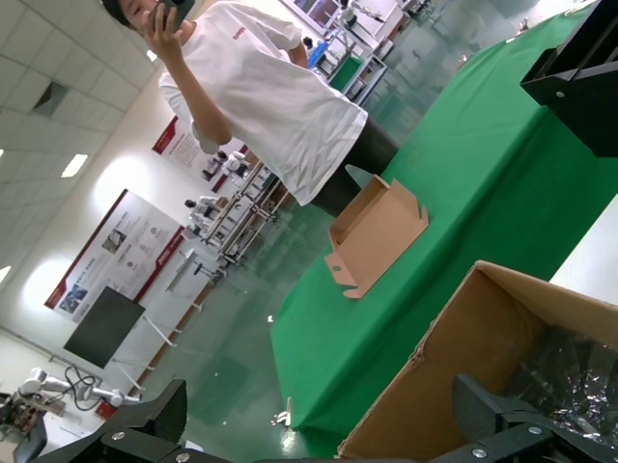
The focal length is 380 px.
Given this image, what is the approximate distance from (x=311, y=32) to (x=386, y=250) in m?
7.971

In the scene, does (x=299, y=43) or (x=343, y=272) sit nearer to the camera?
(x=343, y=272)

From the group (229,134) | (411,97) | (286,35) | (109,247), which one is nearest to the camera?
(229,134)

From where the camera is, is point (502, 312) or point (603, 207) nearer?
point (502, 312)

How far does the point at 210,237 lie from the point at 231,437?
4.716m

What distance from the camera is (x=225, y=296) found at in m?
7.009

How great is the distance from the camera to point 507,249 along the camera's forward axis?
80.3 cm

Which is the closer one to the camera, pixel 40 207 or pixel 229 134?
pixel 229 134

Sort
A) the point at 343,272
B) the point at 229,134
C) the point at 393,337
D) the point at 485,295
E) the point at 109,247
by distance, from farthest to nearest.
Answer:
1. the point at 109,247
2. the point at 229,134
3. the point at 343,272
4. the point at 393,337
5. the point at 485,295

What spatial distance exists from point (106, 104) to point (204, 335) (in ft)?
14.927

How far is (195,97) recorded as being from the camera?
3.581 ft

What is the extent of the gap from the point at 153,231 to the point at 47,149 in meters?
2.772

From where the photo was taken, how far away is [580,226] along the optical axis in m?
0.811

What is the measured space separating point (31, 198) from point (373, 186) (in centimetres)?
746.6

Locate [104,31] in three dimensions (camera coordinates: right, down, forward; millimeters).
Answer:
(-2890, -2848, 5367)

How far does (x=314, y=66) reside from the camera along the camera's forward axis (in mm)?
6597

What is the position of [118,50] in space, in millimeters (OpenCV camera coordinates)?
(-3018, -2878, 6014)

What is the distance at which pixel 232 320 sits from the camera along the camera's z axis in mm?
5499

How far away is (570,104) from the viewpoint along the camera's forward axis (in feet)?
1.539

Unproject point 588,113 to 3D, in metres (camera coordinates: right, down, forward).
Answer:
(0.348, -0.144, 0.462)

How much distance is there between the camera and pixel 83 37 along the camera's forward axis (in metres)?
5.024

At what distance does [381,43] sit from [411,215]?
7.675 metres

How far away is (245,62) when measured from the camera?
47.49 inches
